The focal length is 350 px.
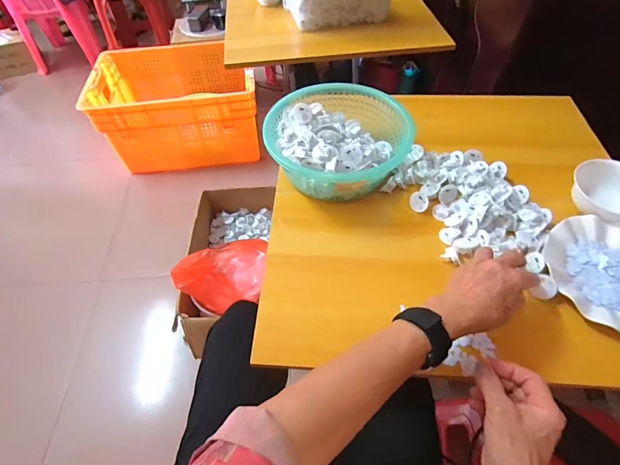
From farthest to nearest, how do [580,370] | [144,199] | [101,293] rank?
[144,199], [101,293], [580,370]

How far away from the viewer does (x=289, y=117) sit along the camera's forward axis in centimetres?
59.1

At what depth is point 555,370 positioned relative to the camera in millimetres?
428

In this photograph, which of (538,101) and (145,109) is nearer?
(538,101)

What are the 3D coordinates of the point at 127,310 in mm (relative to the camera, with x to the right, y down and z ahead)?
(-641, 273, 1182)

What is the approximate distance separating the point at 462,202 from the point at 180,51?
131.8cm

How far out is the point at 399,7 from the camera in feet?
3.53

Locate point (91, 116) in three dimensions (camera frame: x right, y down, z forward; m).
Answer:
(-0.719, -0.380, 1.118)

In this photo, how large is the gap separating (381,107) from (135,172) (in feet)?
3.54

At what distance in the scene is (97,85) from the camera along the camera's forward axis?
121.5cm

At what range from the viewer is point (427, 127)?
765mm

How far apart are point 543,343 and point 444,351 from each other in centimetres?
18.5

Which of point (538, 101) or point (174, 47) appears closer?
point (538, 101)

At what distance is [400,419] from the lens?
1.532 feet

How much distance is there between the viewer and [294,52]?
40.40 inches

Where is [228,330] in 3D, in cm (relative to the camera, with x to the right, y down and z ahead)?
(-13.0, 15.5, 53.5)

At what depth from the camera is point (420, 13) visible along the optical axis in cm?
104.9

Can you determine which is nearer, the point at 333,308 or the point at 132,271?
the point at 333,308

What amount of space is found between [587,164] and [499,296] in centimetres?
35.6

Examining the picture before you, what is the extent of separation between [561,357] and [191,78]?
1548 mm

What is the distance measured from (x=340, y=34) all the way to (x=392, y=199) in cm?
65.5

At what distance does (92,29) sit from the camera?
1727mm

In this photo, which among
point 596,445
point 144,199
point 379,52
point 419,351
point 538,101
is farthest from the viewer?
point 144,199
